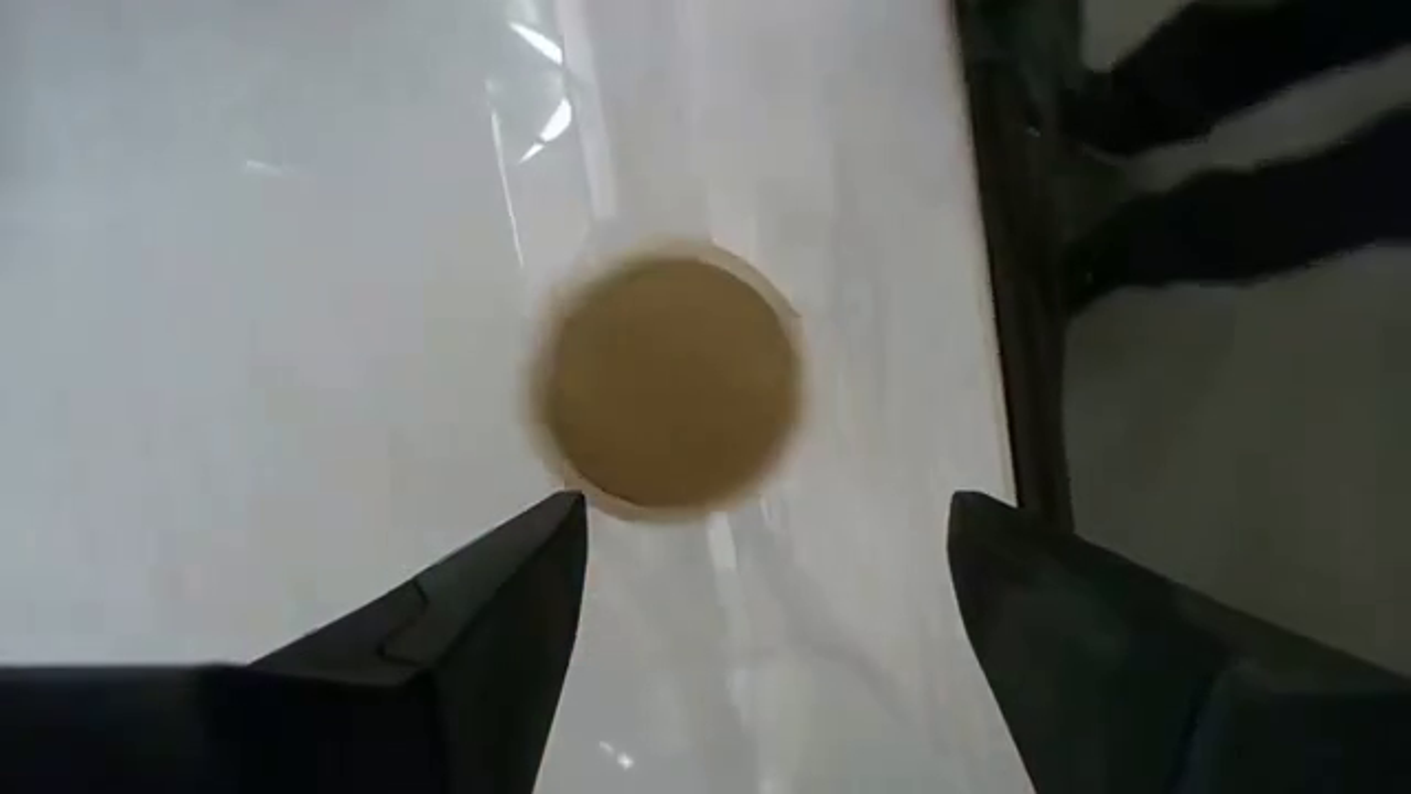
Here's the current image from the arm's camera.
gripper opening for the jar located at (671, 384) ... 5.6 cm
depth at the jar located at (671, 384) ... 14.7 cm
